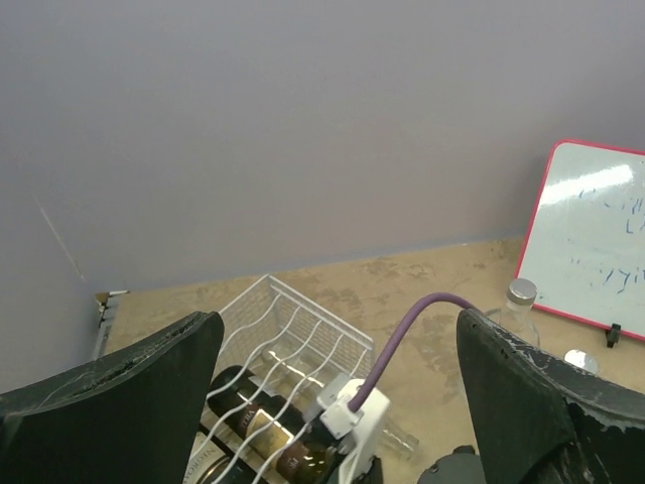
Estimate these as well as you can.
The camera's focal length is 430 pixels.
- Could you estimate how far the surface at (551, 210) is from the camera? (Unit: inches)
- 29 in
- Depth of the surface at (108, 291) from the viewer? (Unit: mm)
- 865 mm
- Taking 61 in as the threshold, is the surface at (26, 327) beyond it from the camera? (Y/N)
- N
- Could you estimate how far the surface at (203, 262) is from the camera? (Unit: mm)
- 850 mm
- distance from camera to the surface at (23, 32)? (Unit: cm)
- 58 cm
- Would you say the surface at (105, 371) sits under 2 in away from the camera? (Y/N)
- N
